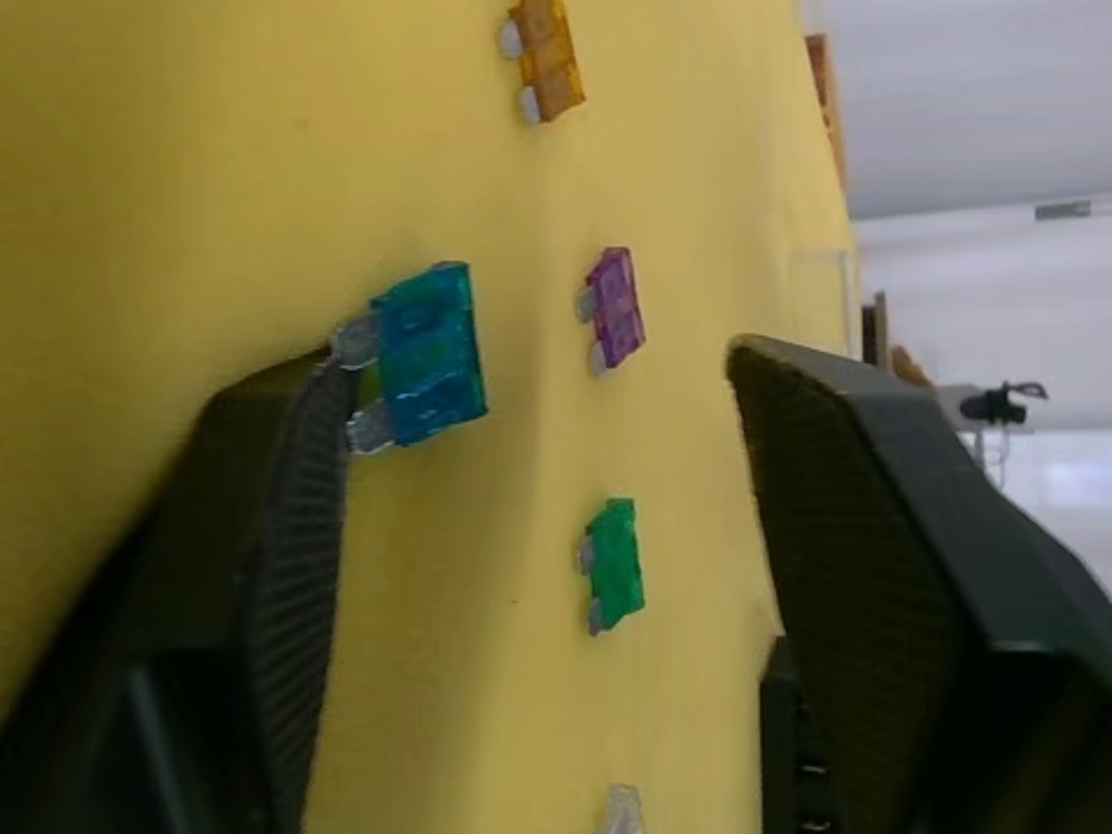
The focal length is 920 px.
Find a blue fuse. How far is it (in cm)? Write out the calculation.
Pixel: (418, 331)
Edges: (396, 285), (424, 439)
Apparent size = sqrt((424 - 396)^2 + (439 - 285)^2) = 157 px
Actual size ≈ 1.7 cm
Depth = focal length * actual size / apparent size = 920 * 1.7 / 157 = 10.0 cm
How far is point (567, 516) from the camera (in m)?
0.139
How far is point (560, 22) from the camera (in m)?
0.138
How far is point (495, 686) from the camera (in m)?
0.112
